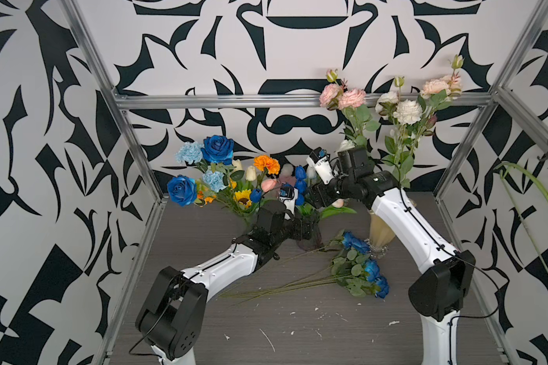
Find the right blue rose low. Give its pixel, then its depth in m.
(371, 286), 0.932 m
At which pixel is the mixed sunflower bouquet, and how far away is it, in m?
(209, 170), 0.668 m
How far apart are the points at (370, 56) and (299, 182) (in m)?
0.435
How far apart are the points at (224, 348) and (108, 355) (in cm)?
33.2
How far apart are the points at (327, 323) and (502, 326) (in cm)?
55.8
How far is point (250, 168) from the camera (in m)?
0.862
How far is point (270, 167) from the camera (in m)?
0.834
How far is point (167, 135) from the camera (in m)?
1.058
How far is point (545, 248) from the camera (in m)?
0.769
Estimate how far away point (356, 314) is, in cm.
91.8
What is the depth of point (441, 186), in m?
1.234
